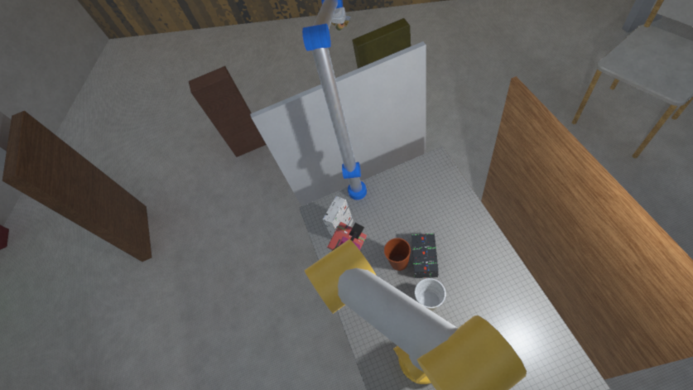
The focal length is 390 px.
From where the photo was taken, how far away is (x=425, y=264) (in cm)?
126.1

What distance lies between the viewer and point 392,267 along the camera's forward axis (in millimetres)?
1335

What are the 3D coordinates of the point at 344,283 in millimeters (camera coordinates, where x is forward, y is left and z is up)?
(735, 5, -168)

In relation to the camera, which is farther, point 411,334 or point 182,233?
point 182,233

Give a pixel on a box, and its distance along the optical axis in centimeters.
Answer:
(425,256), 127.5 centimeters

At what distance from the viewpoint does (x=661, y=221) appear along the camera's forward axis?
81.67 inches

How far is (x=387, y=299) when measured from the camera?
26.31 inches

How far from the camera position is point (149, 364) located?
7.063 ft

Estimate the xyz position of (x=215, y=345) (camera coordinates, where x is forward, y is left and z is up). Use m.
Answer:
(2.143, 0.727, -0.839)

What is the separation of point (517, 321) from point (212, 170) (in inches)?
89.02

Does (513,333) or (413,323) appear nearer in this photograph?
(413,323)

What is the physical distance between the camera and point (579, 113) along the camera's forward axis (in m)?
2.38

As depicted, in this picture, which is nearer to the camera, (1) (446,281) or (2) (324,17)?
(2) (324,17)

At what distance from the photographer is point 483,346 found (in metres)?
0.54

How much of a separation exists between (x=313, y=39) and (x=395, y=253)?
2.449 feet

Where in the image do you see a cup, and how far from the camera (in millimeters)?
(430, 293), 1272 millimeters

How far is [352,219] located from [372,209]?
9.1cm

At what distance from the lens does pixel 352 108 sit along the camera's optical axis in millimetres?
1448

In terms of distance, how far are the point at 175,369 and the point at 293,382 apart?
0.69 metres
